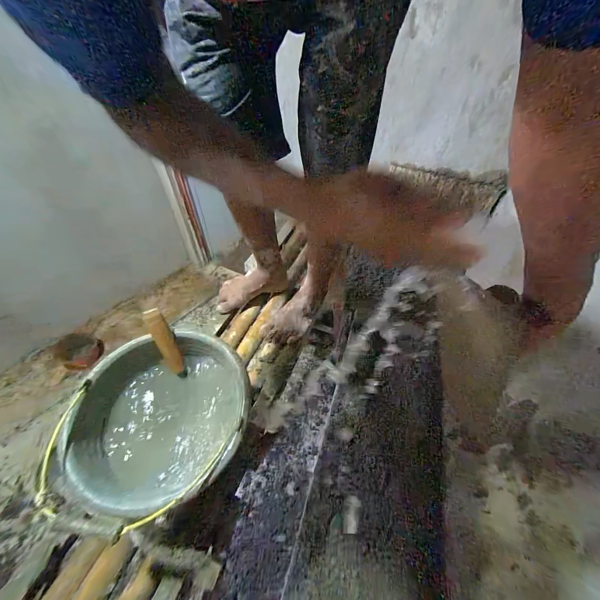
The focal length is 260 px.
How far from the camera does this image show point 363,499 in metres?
1.002

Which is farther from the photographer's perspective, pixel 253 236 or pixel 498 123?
pixel 498 123

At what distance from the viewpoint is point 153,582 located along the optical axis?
18.36 inches

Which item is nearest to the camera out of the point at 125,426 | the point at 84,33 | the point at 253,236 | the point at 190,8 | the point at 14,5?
the point at 14,5

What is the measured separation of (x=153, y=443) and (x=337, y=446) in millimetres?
850

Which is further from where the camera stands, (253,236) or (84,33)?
(253,236)

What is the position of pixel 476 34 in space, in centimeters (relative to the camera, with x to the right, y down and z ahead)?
(59.4, -89.7, 88.7)

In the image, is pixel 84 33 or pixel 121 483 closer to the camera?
pixel 84 33

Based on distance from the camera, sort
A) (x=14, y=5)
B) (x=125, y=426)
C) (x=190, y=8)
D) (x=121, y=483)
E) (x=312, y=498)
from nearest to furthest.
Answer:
1. (x=14, y=5)
2. (x=190, y=8)
3. (x=121, y=483)
4. (x=125, y=426)
5. (x=312, y=498)

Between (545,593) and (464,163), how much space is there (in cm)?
137.3

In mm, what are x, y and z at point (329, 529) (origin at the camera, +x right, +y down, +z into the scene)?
(106, 832, 952)

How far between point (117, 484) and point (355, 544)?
0.891 meters

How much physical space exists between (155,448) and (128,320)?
230.9 cm

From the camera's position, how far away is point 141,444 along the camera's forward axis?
0.478 metres

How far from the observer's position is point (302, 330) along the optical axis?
72.4 cm

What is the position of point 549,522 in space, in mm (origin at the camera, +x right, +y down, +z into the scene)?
(539, 481, 568)

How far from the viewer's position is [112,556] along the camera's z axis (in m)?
0.491

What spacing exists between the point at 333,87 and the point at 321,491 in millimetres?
1244

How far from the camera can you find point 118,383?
0.497 m

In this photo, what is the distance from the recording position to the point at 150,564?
474mm

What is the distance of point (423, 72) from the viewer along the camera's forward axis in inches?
39.74

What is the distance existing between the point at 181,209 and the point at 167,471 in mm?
2043

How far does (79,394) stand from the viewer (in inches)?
16.99
